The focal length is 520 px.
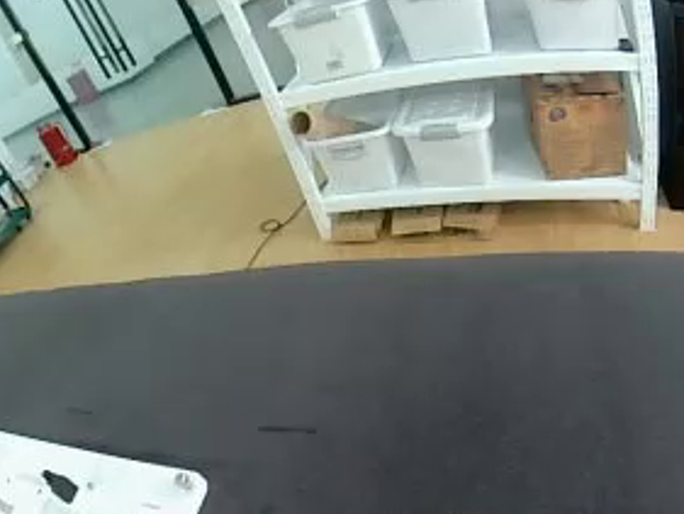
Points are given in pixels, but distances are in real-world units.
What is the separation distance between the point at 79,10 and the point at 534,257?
11.725 ft

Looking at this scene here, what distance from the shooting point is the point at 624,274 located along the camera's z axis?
0.370 m

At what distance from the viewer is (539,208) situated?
155.0 cm

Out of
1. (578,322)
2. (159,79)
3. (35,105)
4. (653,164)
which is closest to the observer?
(578,322)

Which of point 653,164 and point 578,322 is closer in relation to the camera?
point 578,322

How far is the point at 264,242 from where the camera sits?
6.121 feet

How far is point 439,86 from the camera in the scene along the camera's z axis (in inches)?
62.62

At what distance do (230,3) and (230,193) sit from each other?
41.40 inches

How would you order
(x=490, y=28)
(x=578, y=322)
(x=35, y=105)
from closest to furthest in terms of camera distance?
(x=578, y=322) → (x=490, y=28) → (x=35, y=105)

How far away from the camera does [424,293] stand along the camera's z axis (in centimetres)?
41.6

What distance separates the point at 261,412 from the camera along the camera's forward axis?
0.362m

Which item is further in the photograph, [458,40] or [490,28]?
[490,28]

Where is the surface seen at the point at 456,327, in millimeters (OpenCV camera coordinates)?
(86, 50, 377)

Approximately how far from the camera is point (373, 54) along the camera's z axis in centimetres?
133.4

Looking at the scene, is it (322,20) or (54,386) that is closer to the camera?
(54,386)

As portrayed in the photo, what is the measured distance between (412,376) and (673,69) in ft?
4.236

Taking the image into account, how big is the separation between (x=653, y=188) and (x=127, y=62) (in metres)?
3.166

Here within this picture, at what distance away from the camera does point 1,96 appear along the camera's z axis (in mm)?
3400

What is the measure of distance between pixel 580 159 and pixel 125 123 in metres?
3.141

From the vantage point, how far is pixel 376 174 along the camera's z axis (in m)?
1.577

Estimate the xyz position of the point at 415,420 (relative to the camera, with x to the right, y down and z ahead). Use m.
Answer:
(0.049, 0.104, 0.322)

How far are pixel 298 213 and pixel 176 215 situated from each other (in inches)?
25.91

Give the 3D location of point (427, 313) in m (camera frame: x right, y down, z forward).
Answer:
(0.066, 0.042, 0.396)
